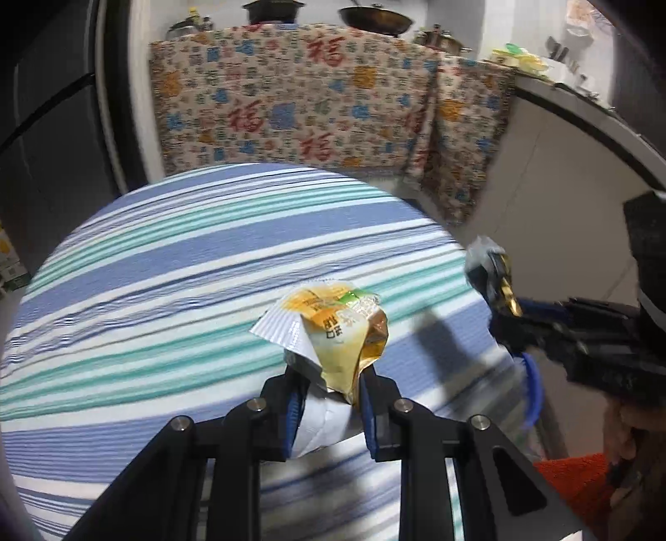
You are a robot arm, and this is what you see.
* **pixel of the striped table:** column 166, row 271
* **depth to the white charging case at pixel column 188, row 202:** No white charging case visible.
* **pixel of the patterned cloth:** column 312, row 99
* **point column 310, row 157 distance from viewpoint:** 31.7 inches.
